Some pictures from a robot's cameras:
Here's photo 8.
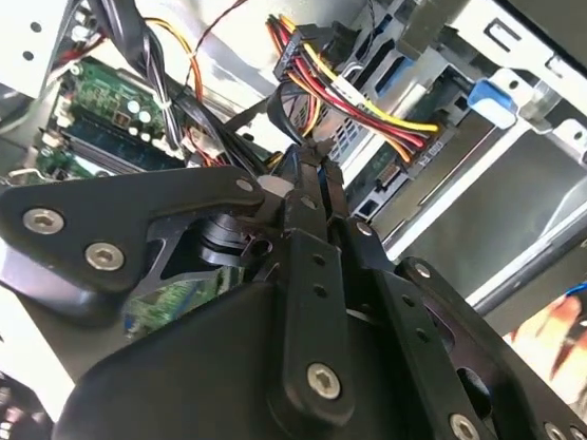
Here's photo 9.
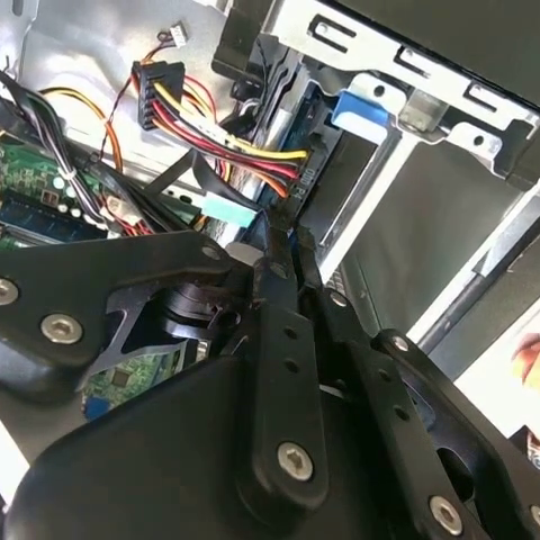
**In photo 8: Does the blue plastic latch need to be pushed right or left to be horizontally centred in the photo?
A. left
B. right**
A

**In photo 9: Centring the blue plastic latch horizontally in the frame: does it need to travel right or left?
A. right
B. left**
B

